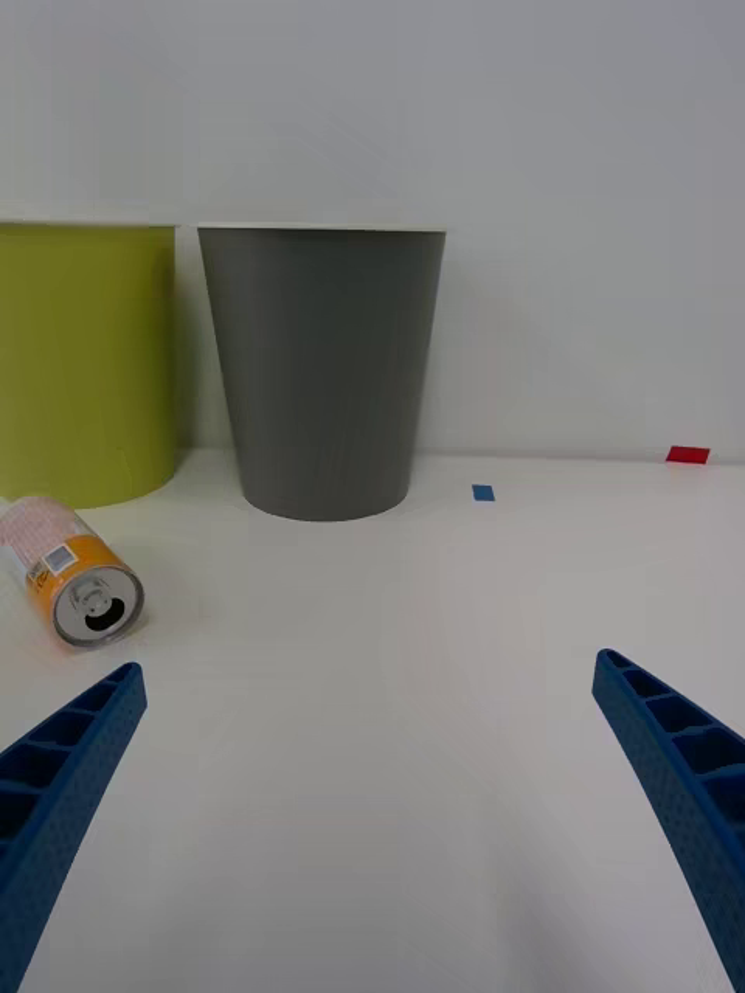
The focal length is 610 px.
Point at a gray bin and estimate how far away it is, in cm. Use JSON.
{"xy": [325, 373], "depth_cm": 45.3}
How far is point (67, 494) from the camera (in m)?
0.51
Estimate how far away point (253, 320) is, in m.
0.44
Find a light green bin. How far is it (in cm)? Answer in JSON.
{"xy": [87, 366], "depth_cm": 47.4}
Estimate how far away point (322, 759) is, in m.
0.28
